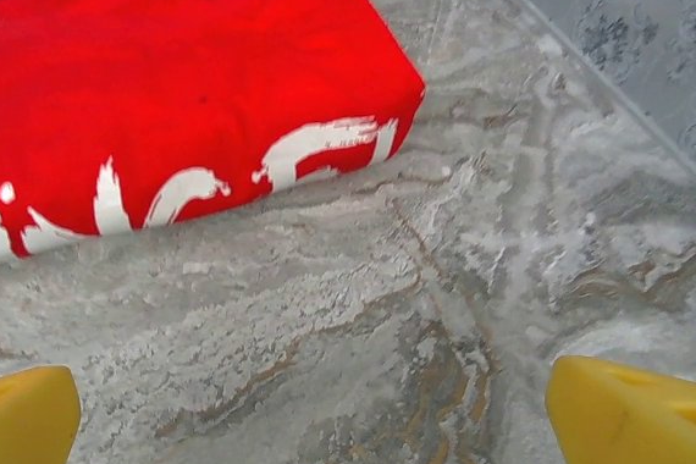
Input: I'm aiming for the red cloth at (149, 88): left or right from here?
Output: left
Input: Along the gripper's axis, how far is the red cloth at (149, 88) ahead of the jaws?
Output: 12.5 cm in the pointing direction.
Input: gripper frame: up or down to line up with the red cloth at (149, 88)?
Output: Go up.
